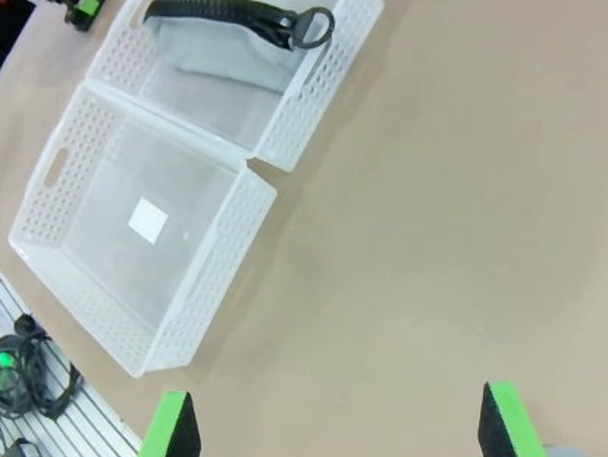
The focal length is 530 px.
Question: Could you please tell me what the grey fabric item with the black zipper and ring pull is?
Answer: It is a zippered pouch.

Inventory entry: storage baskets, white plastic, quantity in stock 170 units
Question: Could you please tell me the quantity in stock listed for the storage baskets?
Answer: The listed quantity in stock is 170 units.

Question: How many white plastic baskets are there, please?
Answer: Two baskets.

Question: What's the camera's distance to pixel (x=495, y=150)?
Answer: 41.3 centimeters.

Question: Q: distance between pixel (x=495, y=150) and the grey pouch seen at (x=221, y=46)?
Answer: 29.8 centimeters.

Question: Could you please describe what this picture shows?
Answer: The picture looks down on a tan surface with two white perforated plastic baskets, one of which holds a grey pouch with a black zipper, while green-and-black gripper fingertips show at the bottom edge.

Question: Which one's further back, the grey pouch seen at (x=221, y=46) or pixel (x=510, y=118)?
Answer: The grey pouch seen at (x=221, y=46).

